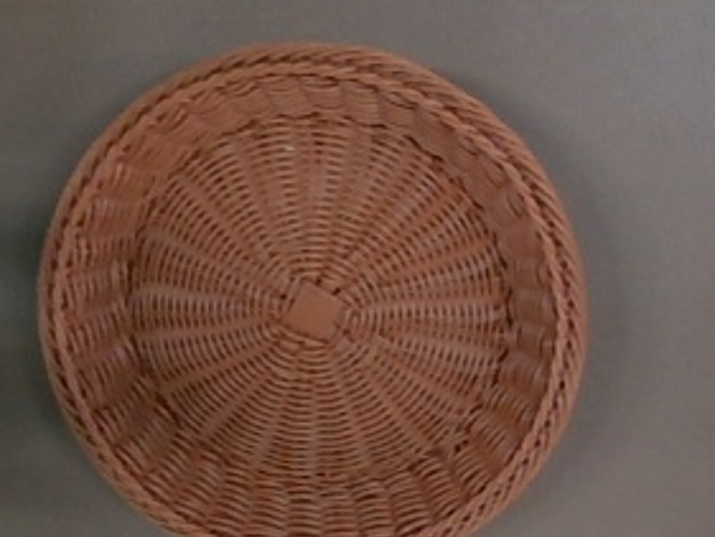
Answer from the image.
In camera coordinates, pixel (x=601, y=431) has a depth of fifty-eight centimetres.
In camera coordinates, pixel (x=306, y=153) has a depth of fifty-five centimetres.
From the lens, pixel (x=647, y=362) is about fifty-seven centimetres away.
The distance from the camera to pixel (x=601, y=26) is fifty-four centimetres.
